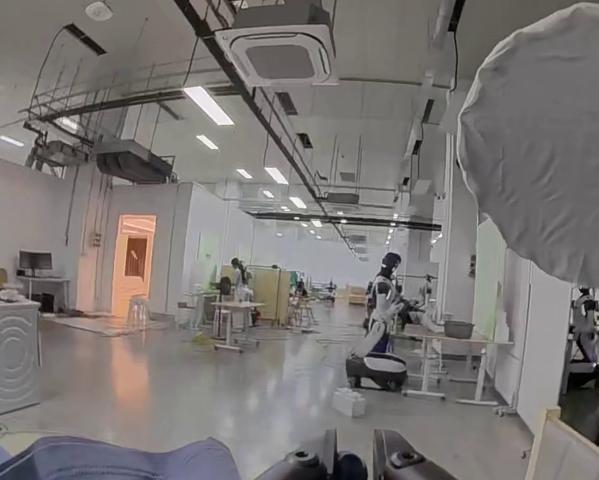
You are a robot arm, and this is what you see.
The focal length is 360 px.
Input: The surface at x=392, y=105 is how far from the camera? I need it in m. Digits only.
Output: 7.096
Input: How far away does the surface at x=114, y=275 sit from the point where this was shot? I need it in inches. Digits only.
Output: 288.9
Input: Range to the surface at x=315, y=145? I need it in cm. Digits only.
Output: 873.6
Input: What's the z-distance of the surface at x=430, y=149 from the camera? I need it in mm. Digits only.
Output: 7134
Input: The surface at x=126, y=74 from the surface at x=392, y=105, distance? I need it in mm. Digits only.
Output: 5650
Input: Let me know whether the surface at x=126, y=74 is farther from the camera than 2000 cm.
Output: No.
